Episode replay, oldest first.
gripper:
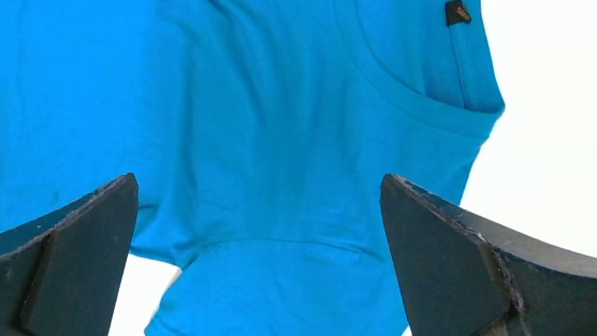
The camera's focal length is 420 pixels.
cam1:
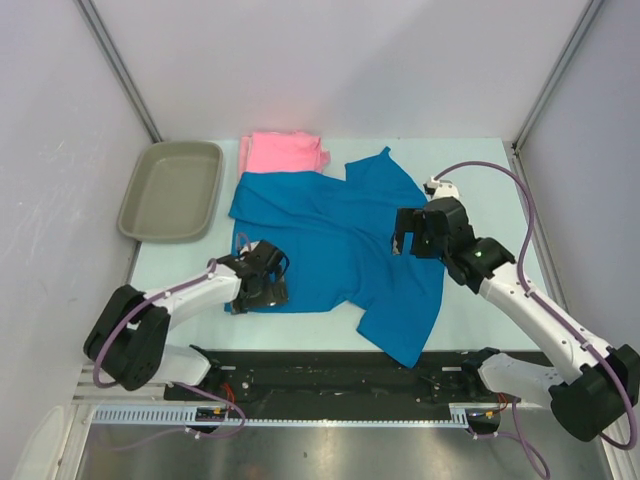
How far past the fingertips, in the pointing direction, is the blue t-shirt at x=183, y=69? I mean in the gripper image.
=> About 17.3 centimeters
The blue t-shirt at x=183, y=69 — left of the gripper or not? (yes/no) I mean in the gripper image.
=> Yes
